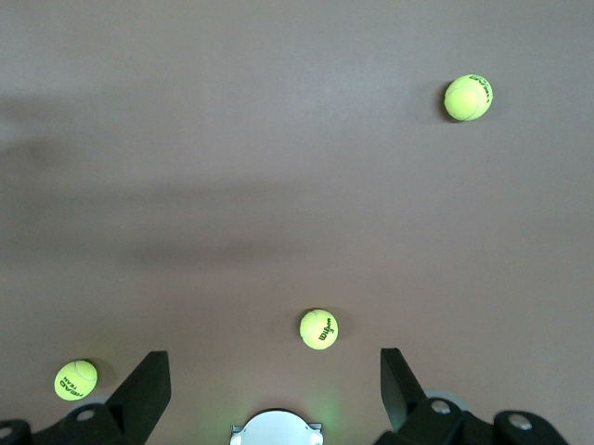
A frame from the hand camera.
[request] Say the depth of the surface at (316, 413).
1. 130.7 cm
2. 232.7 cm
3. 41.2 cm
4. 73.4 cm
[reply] 4
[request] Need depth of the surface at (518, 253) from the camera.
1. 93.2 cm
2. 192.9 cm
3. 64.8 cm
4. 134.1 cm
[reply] 3
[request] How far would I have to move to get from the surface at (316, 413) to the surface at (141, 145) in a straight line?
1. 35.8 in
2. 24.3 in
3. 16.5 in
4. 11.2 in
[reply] 2
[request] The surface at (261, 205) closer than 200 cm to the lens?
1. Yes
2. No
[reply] 1
